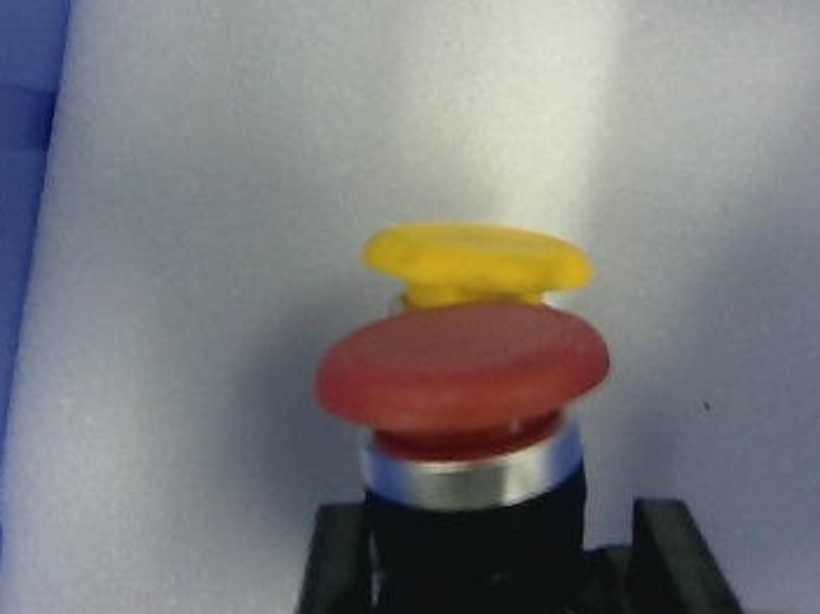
Input: in gripper frame, up/down to the foam in cm? No need to be exact. Answer in JSON. Positive means down.
Output: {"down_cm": -7}
Input: Please report the distance between the fingertips and the red button seen at 448,378. (in cm) No need to be exact. Answer in JSON.
Output: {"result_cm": 4}
Input: Report the horizontal and vertical correction that brings the gripper in line with the yellow button seen at 453,265. (in cm) No need to be exact. Answer in JSON. Positive means right and down.
Output: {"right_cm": -1, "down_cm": -4}
Input: Work out how far left or right the foam is from the claw. (in cm) No need to be exact. Answer in JSON. Positive means right.
Output: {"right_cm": -3}
